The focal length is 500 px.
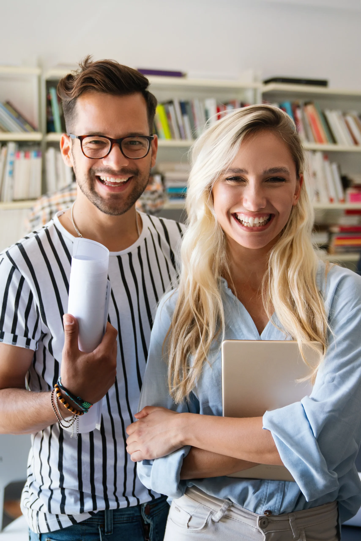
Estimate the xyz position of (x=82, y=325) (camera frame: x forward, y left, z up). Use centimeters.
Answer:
(101, 20, -11)

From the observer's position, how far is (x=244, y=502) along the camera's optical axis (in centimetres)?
108

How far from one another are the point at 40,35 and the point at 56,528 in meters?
3.79

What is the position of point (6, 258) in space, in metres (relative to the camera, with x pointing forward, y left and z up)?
(1.22, 0.42, 0.03)

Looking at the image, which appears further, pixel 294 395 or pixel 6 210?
pixel 6 210

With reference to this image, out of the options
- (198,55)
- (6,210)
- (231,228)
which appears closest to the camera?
(231,228)

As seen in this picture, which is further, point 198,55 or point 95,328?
point 198,55

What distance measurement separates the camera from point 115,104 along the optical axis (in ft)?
4.20

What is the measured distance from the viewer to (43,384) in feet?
4.18

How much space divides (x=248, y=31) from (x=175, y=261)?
3685mm

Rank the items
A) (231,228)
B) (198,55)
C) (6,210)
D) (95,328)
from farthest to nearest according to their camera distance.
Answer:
(198,55)
(6,210)
(231,228)
(95,328)

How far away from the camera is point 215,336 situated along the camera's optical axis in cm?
121

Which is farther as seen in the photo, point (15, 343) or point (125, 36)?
point (125, 36)

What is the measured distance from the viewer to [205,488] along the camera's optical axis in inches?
43.2

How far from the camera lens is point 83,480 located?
4.07 feet

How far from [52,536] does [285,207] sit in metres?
0.99

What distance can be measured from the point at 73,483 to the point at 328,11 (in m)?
4.76

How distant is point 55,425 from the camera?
4.12 ft

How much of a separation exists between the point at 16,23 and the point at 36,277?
11.2 feet

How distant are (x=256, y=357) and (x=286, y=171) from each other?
45 centimetres

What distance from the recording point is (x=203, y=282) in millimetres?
1259

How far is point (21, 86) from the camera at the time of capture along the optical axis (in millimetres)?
3920

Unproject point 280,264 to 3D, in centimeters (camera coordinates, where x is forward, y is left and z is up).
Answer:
(126, -25, 2)
